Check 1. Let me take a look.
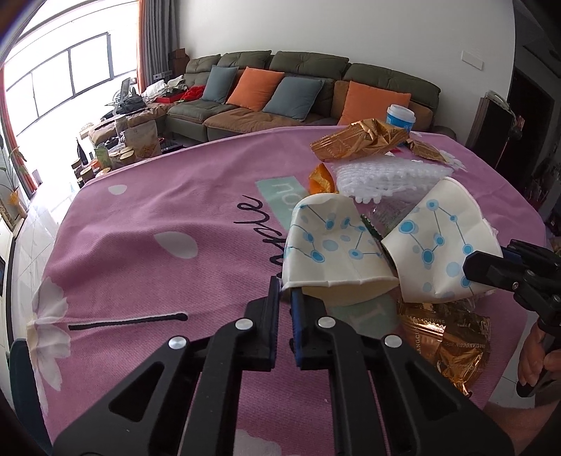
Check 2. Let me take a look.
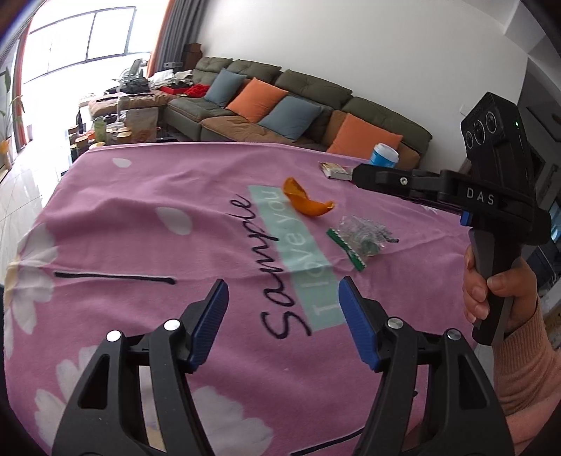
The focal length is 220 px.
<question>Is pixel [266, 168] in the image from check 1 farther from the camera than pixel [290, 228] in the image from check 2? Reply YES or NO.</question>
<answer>YES</answer>
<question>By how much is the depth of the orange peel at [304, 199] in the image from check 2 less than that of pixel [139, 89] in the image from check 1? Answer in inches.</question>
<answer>75.3 inches</answer>
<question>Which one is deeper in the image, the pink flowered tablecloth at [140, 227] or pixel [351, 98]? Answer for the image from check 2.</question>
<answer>pixel [351, 98]</answer>
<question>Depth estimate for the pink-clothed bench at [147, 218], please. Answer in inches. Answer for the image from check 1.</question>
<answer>~7.4 inches</answer>
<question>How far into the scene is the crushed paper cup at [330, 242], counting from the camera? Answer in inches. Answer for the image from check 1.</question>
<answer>~5.7 inches</answer>
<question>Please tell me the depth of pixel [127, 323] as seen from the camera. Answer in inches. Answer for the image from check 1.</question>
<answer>~4.7 inches</answer>
